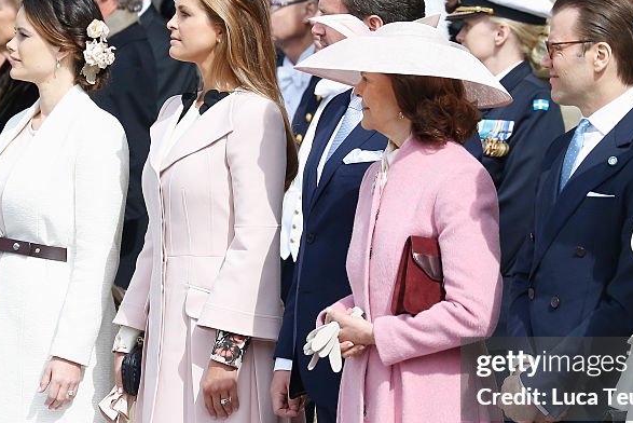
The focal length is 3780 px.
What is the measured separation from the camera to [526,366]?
9101 mm

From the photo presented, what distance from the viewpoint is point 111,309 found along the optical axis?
11019 millimetres

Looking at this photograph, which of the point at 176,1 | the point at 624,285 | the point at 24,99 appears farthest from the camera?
the point at 24,99

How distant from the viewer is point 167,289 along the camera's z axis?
10.5m

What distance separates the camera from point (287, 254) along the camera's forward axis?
33.9ft

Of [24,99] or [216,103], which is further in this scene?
[24,99]

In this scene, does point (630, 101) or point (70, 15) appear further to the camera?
point (70, 15)

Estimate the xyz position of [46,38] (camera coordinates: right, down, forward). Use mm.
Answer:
(-792, -508, 11124)

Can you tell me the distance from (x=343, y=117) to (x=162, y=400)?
93 cm

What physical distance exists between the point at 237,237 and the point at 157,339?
41 cm

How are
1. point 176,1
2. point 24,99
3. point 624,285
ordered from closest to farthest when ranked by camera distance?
point 624,285
point 176,1
point 24,99

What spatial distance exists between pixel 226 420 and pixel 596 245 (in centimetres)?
153

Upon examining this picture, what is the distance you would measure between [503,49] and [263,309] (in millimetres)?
1942

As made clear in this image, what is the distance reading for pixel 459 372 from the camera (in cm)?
933

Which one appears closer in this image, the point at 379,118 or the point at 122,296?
the point at 379,118

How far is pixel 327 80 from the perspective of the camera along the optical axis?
35.8ft

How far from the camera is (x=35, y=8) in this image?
11.1 metres

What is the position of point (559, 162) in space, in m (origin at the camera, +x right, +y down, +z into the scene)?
(0.61, -0.12, 9.55)

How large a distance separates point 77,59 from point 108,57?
0.51 ft

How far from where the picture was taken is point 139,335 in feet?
35.2

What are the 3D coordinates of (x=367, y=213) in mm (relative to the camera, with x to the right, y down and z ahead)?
(128, 4, 9523)

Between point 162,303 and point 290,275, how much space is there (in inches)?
14.3

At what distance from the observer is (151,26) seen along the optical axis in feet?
48.2
